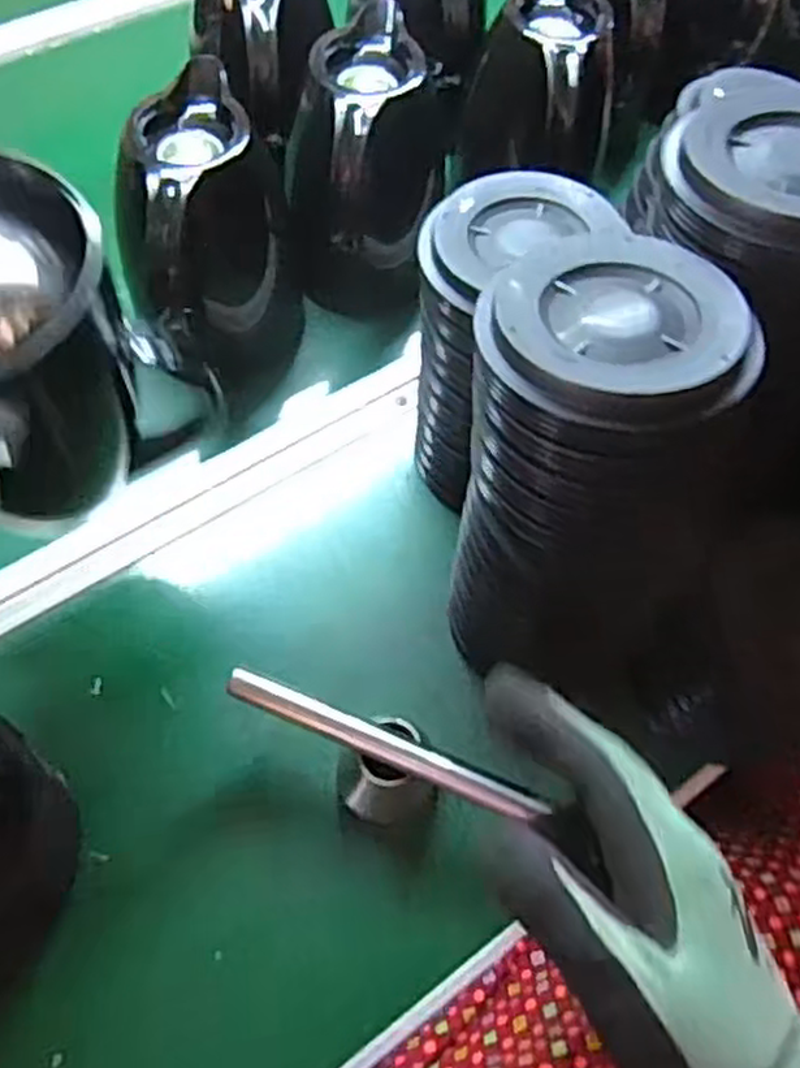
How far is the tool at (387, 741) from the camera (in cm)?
51.6
